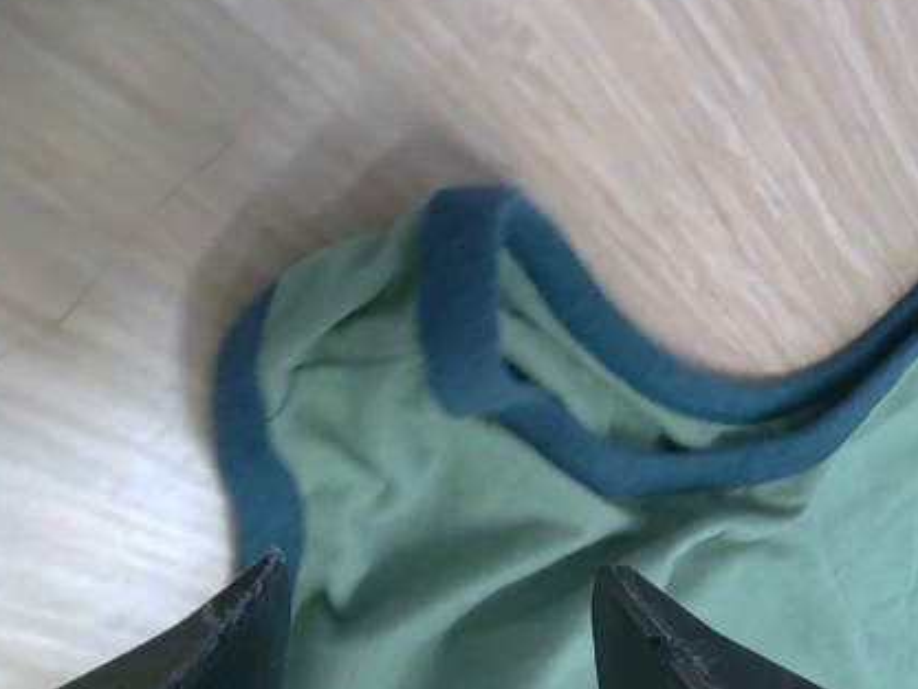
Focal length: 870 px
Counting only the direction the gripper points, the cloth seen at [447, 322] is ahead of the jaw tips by 0.051 m.
